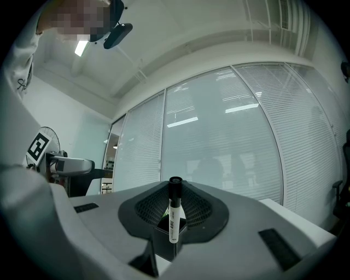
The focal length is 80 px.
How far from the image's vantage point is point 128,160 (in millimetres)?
1139

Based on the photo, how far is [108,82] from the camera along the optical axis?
1.771m

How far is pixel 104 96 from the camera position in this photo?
201.7cm

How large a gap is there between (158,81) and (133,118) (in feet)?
3.071

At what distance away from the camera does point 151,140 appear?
102.3 cm

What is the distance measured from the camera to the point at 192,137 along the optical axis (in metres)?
0.774

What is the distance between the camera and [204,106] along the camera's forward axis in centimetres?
80.9

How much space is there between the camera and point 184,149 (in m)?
0.770

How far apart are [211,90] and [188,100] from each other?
0.302m

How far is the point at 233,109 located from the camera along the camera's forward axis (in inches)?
25.65

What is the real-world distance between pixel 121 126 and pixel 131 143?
3.332ft

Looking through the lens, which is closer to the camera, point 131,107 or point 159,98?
point 159,98

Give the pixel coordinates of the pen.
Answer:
(174, 219)

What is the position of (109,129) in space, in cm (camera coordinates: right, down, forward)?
(-191.4, -32.8, 200.5)

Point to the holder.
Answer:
(162, 243)

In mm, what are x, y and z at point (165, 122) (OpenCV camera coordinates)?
(-129, -230, 1010)

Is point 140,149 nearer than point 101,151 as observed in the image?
Yes

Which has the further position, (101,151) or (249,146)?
(101,151)

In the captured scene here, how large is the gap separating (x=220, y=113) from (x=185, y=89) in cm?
62.9
